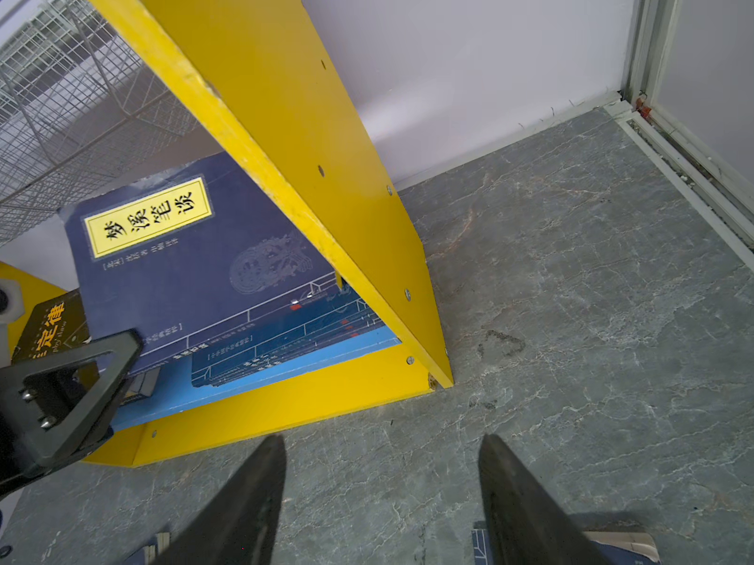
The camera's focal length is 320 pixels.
Question: Would a rightward sideways sweep of the gripper, in the camera's view, be the direction that could clip the top navy book?
Answer: no

Question: A person stands in front of the camera, facing it. Which of their hands, right or left, is nearer to the top navy book?
Answer: right

